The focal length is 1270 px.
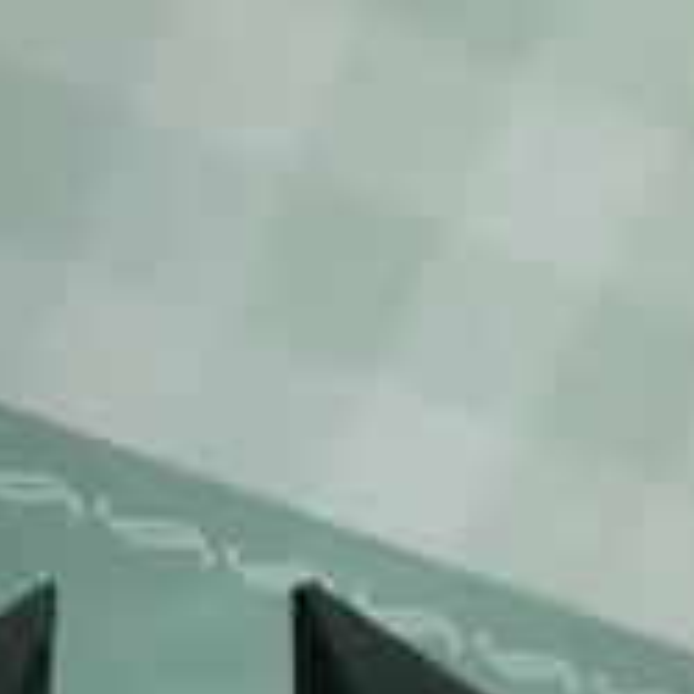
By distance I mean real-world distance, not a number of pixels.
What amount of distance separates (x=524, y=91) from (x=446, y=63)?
19 mm

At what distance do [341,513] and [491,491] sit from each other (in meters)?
0.038

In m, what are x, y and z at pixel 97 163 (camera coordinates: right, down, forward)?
(-0.059, -0.044, 0.300)

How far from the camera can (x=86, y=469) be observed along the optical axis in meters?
0.316

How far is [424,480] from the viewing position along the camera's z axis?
327mm

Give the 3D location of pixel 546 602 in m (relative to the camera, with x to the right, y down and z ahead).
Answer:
(0.051, 0.067, 0.340)

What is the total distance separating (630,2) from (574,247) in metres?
0.057

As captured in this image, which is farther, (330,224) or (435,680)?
(330,224)

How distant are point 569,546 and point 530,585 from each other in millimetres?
14

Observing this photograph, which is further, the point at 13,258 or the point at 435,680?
the point at 13,258

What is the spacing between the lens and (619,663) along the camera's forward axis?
34.8 cm

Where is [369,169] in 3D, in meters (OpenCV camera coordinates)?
(0.005, -0.042, 0.307)

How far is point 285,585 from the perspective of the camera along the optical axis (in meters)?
0.330

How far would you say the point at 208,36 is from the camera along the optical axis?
0.297 meters

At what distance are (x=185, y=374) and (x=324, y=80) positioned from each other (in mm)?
78

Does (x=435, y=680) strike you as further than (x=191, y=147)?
No

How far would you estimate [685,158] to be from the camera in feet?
1.030

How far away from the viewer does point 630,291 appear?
0.320m

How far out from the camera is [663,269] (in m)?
0.320

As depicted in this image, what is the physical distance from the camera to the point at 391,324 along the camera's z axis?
31.6cm

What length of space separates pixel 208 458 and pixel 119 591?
0.043m
